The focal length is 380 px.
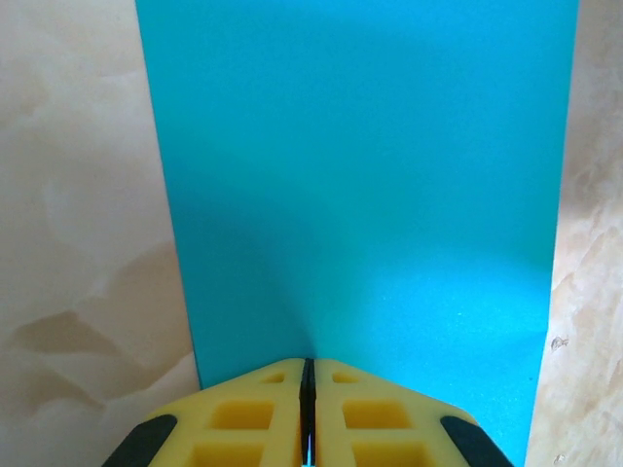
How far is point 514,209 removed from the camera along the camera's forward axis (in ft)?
0.41

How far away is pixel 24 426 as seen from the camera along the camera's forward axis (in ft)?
0.21

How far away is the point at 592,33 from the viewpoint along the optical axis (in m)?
0.13

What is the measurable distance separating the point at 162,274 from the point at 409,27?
0.255 feet

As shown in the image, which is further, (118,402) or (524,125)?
(524,125)

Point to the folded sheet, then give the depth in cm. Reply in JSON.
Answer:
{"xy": [370, 175], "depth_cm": 9.2}

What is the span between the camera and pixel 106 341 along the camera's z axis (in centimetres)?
6.9

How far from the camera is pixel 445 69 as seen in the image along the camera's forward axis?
97mm

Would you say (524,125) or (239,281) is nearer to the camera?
(239,281)

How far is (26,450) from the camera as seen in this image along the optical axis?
0.07 m

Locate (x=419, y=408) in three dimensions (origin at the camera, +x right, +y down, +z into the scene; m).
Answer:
(0.020, 0.030, 0.066)

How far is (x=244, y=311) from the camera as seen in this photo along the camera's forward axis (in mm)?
82

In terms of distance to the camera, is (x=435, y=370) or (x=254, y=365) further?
(x=435, y=370)

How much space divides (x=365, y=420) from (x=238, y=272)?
0.04 m

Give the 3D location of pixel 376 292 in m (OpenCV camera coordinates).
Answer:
(0.019, 0.015, 0.100)

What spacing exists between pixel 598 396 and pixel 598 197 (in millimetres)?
112

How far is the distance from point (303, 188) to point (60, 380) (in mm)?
58

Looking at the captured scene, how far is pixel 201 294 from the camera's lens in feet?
0.25
